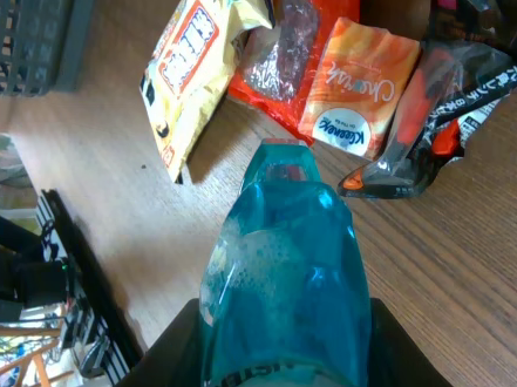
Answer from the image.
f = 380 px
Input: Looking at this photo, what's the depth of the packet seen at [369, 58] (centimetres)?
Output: It's about 22.4 centimetres away.
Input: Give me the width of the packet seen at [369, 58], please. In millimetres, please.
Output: Approximately 52 millimetres.
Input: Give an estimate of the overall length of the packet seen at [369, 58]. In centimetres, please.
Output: Looks like 7.3 centimetres.
